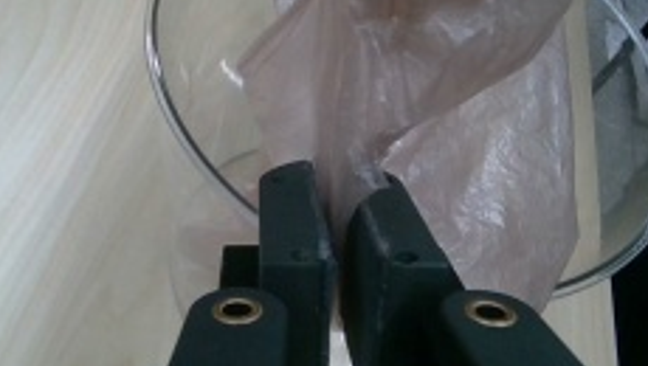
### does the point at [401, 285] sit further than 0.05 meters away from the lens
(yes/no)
Yes

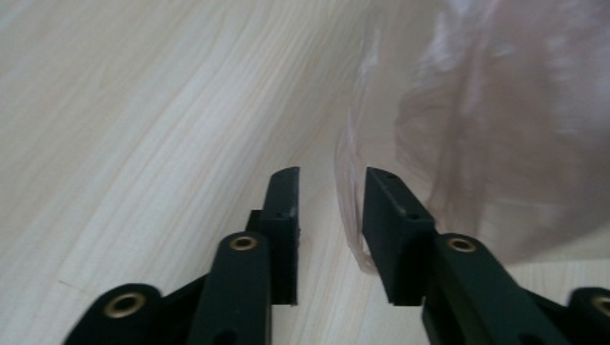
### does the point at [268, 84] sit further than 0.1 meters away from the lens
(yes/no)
Yes

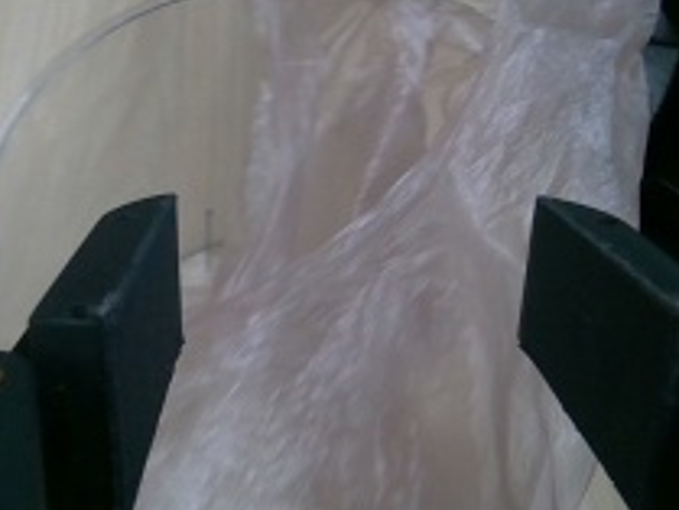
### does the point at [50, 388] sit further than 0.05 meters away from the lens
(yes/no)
Yes

